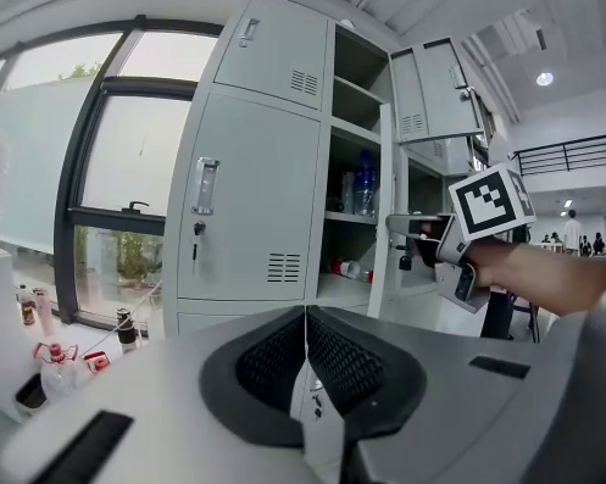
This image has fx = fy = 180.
* **range the closed lockers at <250, 195> to point <151, 316>:** 85 cm
* **camera proximity point <167, 173> vs the closed lockers at <250, 195>:** The closed lockers at <250, 195>
* **direct distance point <185, 261>–point <318, 116>:** 44 cm
* **point <390, 301> vs point <185, 261> depth delta:** 21 cm
* **point <151, 316> depth:** 72 cm
* **point <463, 259> distance from lens:** 18 cm
* **point <318, 116> camera depth:** 38 cm
